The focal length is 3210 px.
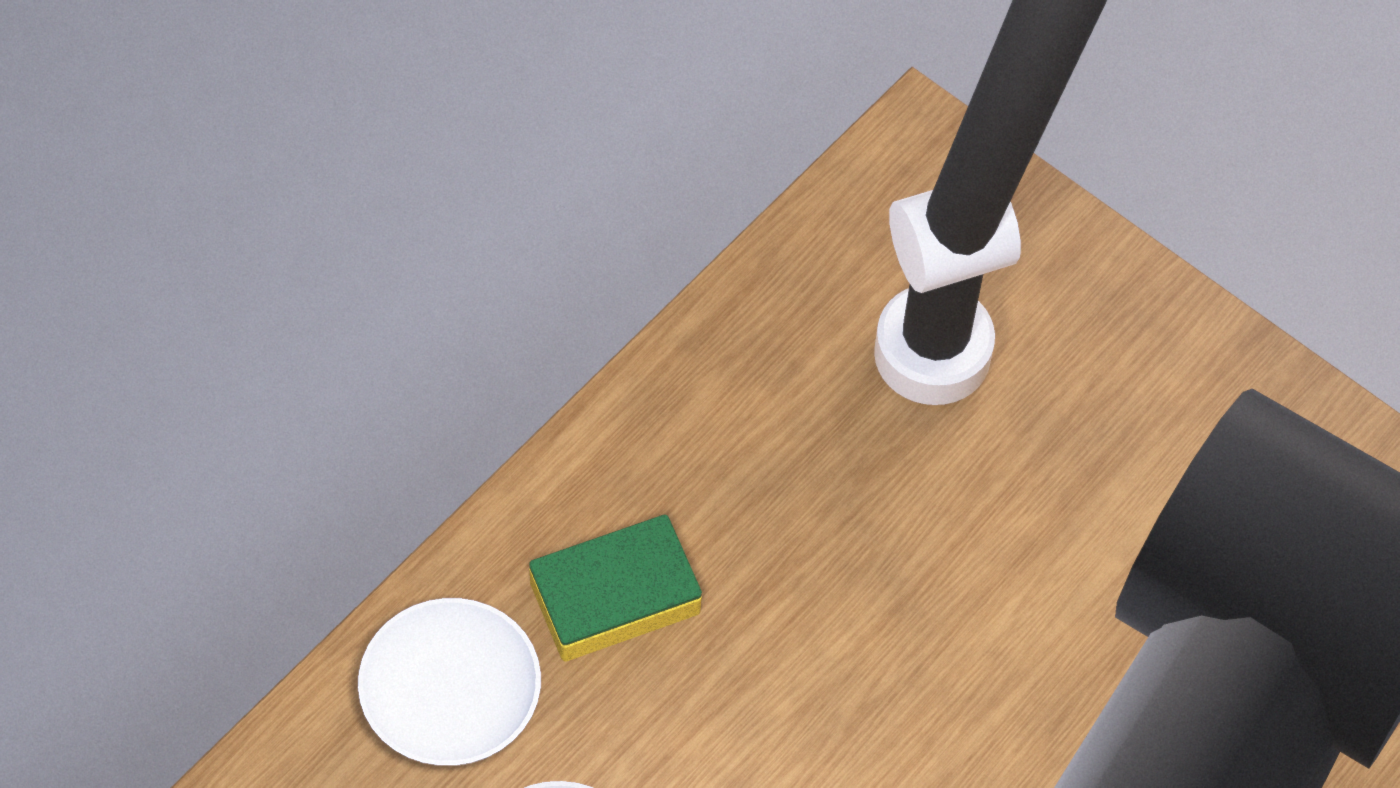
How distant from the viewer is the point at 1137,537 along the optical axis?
2.113 meters

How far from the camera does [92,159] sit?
3.052m

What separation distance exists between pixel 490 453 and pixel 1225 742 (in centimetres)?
170.3

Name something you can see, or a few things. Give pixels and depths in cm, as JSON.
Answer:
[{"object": "sponge", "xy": [615, 587], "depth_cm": 205.0}]

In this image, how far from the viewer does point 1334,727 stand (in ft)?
4.179

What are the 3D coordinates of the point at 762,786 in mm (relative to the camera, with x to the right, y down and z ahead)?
(39, 247, 2020)

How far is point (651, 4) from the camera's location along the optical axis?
3158 millimetres

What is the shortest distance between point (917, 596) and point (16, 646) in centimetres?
103.4

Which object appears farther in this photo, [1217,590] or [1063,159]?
[1063,159]

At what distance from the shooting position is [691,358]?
2.169 metres

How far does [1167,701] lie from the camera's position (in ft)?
4.157

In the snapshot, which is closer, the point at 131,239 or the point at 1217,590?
the point at 1217,590

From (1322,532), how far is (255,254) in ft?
6.159

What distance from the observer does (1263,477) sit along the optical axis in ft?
4.166

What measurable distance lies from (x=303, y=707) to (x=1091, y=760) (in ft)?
2.836

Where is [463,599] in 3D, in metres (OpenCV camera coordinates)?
(-0.151, 0.131, 2.044)

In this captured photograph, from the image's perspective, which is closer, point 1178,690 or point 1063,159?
point 1178,690

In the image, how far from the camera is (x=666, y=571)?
2056mm
